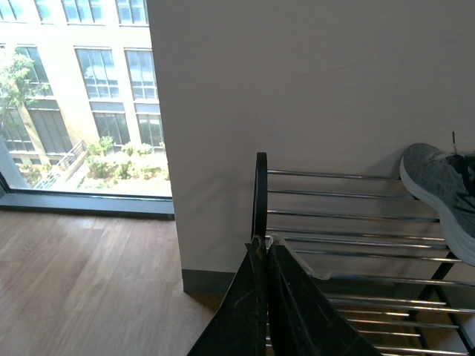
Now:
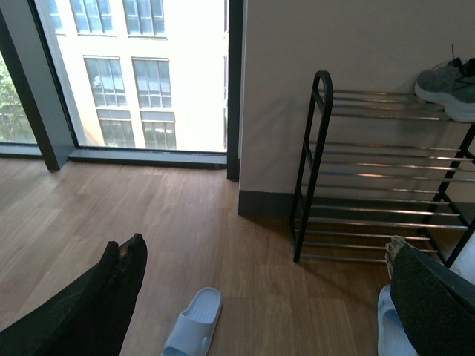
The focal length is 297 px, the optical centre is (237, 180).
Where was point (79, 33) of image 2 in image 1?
[68, 23]
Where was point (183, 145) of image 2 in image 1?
hidden
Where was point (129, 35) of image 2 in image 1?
[120, 24]
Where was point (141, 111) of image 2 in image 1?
[135, 103]
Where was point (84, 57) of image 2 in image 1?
[75, 48]
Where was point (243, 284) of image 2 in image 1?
hidden
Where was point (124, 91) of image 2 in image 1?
[117, 83]
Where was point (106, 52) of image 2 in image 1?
[97, 42]
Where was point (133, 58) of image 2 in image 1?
[125, 49]
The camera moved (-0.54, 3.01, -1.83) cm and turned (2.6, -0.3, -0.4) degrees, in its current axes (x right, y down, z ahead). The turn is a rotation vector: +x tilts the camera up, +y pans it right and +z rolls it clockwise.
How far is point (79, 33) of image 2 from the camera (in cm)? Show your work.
Same point in image 1: (68, 23)
Lens distortion: small
Without the rotation = (68, 23) rotated by (-2.6, 0.3, 0.4) degrees = (75, 39)
Parallax in y = 39 − 33 = 6 px, too small to triangulate
Depth ≈ 114.1 cm
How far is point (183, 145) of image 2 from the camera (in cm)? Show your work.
Same point in image 1: hidden, so can't triangulate
Depth ≈ 136.9 cm
